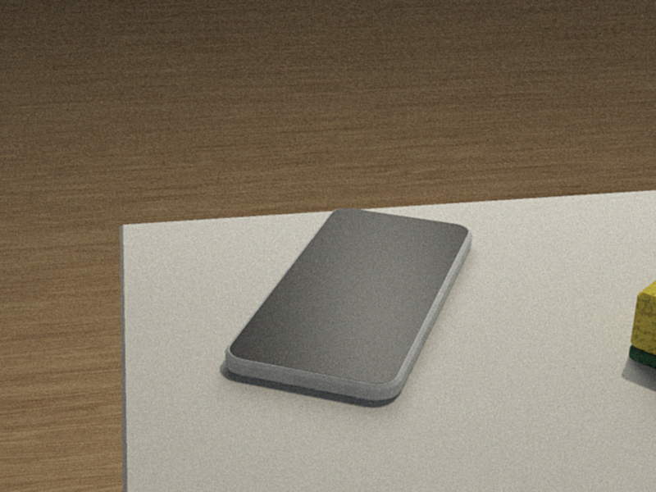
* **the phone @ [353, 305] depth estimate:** 20 inches
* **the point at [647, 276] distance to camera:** 22 inches
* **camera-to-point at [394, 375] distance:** 18 inches
